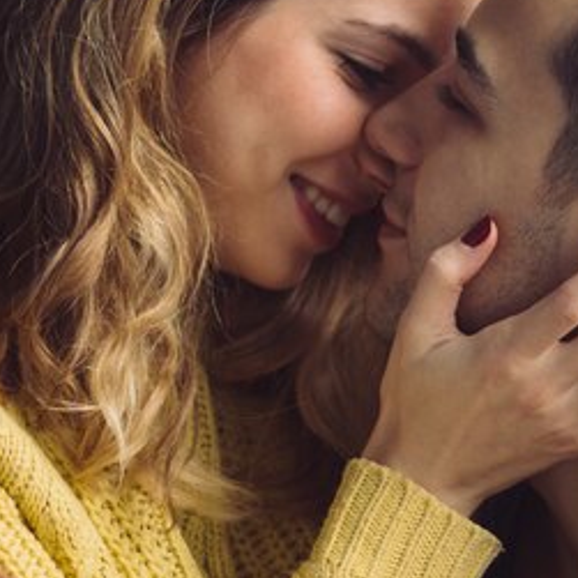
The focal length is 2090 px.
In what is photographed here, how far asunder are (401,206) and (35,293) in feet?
0.85

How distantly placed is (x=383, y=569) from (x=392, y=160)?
33cm

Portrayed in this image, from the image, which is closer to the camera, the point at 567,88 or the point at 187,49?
the point at 567,88

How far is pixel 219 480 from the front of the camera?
1.43 m

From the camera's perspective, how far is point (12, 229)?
1.42 meters

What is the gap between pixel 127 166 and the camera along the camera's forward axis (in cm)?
141

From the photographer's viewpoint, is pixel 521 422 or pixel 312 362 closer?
pixel 521 422

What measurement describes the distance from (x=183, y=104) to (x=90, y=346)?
0.22 metres

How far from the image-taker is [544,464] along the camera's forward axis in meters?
1.27

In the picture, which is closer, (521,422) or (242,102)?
(521,422)

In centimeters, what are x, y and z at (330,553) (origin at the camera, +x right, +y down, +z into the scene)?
(2, 16, 125)

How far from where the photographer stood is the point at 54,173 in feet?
4.65

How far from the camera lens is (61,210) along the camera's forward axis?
141cm

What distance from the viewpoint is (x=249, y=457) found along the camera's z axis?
4.95 ft

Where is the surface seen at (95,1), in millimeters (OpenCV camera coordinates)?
(-131, -195, 1417)

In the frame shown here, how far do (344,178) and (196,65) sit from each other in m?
0.13

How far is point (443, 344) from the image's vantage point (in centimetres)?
132

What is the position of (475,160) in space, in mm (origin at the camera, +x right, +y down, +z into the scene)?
(117, -81, 1307)

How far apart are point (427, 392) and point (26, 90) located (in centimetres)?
36

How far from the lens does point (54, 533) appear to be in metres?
1.29

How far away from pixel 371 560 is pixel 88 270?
288 millimetres
